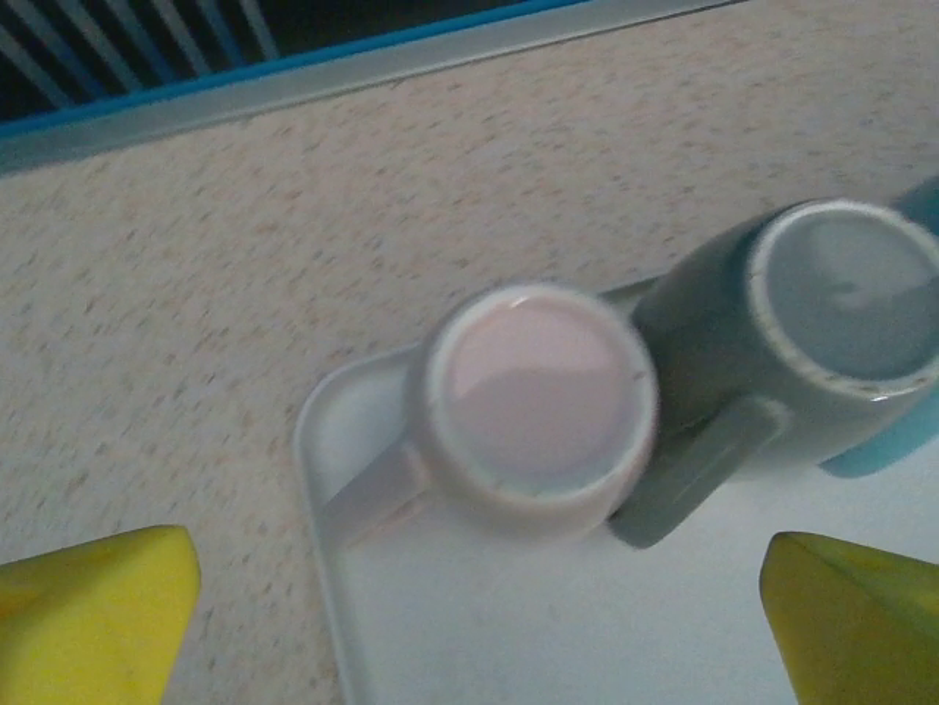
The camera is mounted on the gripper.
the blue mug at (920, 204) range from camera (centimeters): 17.7
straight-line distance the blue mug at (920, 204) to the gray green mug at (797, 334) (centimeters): 8.7
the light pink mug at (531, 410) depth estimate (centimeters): 13.0
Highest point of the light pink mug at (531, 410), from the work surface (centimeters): 10.6
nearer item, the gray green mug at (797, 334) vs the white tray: gray green mug
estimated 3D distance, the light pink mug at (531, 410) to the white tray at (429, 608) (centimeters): 12.0
